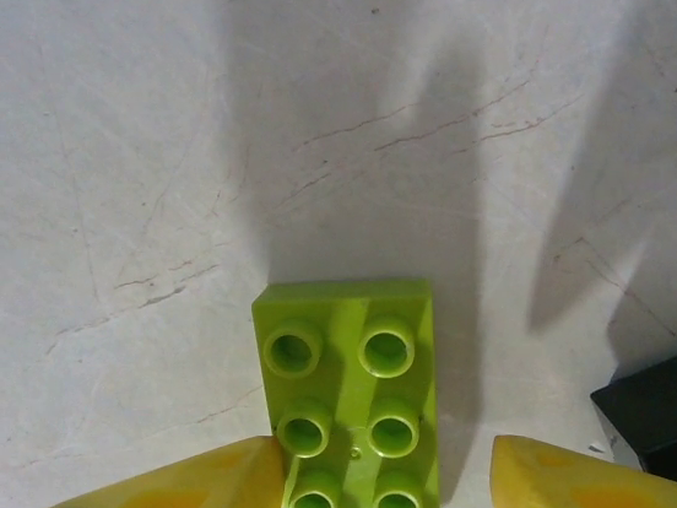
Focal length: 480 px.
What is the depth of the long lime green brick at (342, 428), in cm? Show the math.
True span ≈ 2.9 cm
Edges: (273, 431), (435, 425)
Apparent span = √((435 - 273)² + (431 - 425)²) = 162 px
Depth = focal length × true span / apparent span = 480 × 2.9 / 162 = 8.6 cm
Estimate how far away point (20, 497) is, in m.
0.11
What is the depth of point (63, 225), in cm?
8.8
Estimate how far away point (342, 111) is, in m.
0.08
